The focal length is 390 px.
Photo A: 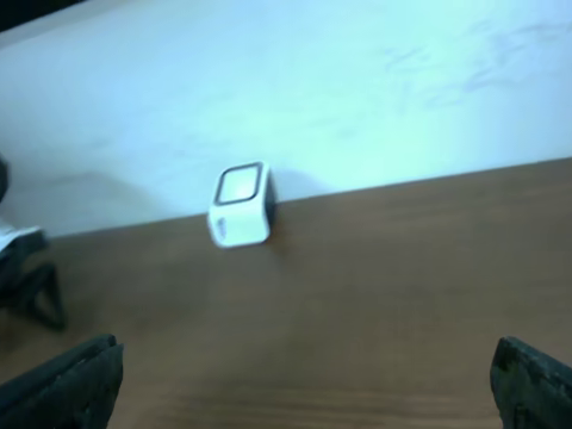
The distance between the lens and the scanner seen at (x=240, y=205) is 57.9 cm.
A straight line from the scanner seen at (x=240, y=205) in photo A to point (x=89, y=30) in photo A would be 38.0 cm long.
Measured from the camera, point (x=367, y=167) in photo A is 64.1 cm away.
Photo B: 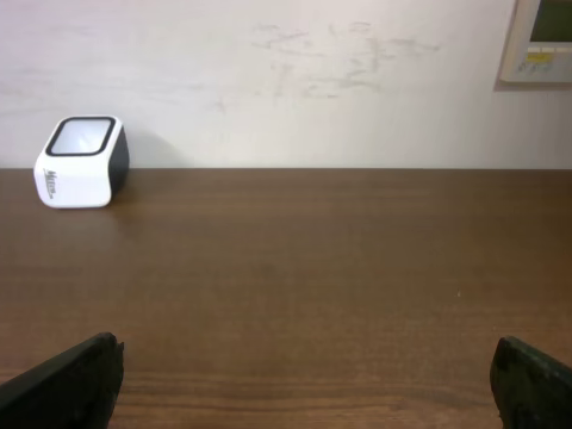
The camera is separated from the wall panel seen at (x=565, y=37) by 52.1 cm.
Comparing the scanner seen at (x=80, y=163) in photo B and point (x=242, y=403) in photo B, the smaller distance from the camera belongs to point (x=242, y=403) in photo B.
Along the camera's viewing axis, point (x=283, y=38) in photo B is 54.0 cm out.
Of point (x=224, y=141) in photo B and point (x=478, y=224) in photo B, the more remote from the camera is point (x=224, y=141) in photo B.
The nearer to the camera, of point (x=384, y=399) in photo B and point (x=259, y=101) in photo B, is point (x=384, y=399) in photo B.
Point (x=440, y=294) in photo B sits 36.2 cm from the camera.
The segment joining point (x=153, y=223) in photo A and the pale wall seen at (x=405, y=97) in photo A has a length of 53.3 cm.
